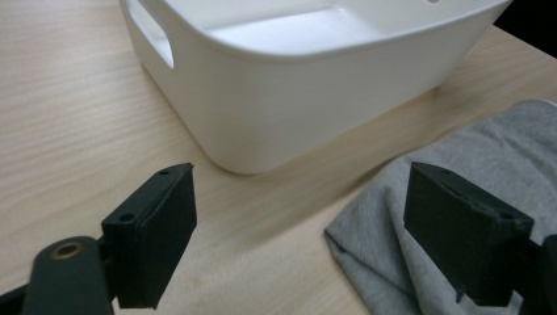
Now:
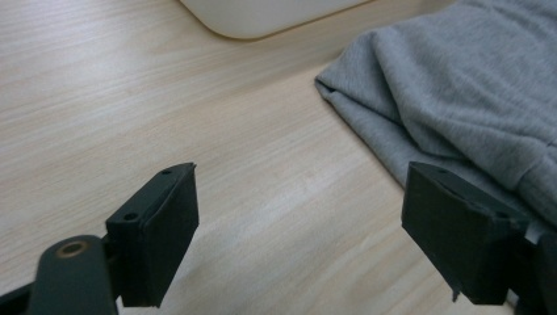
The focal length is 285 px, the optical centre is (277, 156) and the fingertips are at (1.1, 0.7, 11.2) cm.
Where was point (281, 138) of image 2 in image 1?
out of view
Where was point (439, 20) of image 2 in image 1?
[452, 157]
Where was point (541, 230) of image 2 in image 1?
out of view
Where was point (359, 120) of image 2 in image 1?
[372, 295]
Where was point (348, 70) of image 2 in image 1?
[361, 230]
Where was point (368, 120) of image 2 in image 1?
[382, 295]
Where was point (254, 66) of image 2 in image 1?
[259, 210]
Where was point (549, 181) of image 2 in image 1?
out of view
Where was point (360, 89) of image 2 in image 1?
[373, 256]
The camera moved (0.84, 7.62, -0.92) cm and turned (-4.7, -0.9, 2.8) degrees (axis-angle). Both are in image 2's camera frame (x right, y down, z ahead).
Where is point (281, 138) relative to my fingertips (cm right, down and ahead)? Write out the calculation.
In image 1: out of view, so can't triangulate
Depth by eye ≈ 15.2 cm
Right of the camera = (x - centre x) * depth / focal length = (281 - 277) * 15.2 / 285 = 0.2 cm
Down from the camera = (y - centre y) * depth / focal length = (138 - 156) * 15.2 / 285 = -1.0 cm
From the fingertips = (right, down, depth) - fingertips = (0.2, -1.0, 15.2) - (1.1, 0.7, 11.2) = (-0.9, -1.7, 4.0) cm
Would closing now pinch that exact spot? no
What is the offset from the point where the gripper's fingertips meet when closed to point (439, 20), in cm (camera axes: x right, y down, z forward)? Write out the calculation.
In image 1: (452, 157)
Lens distortion: small
Corrected for the turn = (452, 157) rotated by (4.7, 0.9, -2.8) degrees = (458, 125)
Disparity in y = 125 - 20 = 105 px
Pixels from centre = 125 - 156 = -31 px
Depth = (focal length * move down - pixels from centre * move ahead) / disparity = (285 * 7.62 - (-31) * (-0.92)) / 105 = (2171.7 - 28.52) / 105 = 2143.18 / 105 = 20.4 cm
Right of the camera ≈ 11.7 cm
Down from the camera ≈ -9.9 cm
From the fingertips = (right, down, depth) - fingertips = (11.7, -9.9, 20.4) - (1.1, 0.7, 11.2) = (10.6, -10.6, 9.2) cm
Would closing now pinch that exact spot? no
